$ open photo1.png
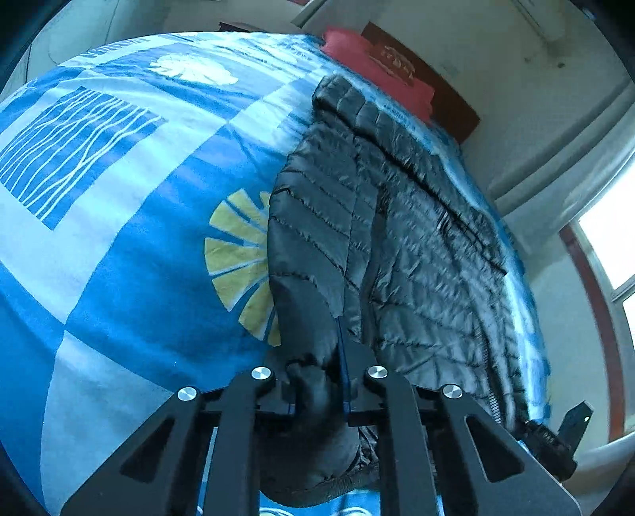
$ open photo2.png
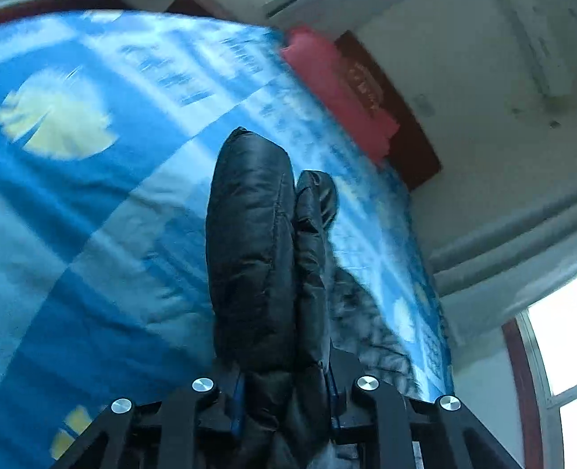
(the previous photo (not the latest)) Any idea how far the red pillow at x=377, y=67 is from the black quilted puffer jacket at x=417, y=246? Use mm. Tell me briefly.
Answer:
Around 1327 mm.
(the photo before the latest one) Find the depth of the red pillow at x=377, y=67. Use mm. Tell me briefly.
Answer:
Close to 999 mm.
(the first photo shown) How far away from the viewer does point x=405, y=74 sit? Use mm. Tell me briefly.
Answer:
It's roughly 1033 mm from the lens.
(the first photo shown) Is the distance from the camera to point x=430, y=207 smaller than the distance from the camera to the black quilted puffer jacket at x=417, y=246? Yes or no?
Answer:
No
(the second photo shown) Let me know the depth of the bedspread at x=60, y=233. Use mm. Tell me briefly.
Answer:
Roughly 145 mm from the viewpoint.
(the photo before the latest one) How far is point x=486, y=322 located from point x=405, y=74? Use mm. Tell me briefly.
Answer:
Roughly 1434 mm in a straight line.
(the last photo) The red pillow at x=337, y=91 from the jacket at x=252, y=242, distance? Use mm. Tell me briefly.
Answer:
Around 1292 mm.
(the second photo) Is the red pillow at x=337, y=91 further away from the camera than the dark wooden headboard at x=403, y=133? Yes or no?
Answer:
No
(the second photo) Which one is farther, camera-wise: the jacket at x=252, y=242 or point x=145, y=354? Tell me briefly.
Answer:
Point x=145, y=354, I'd say.
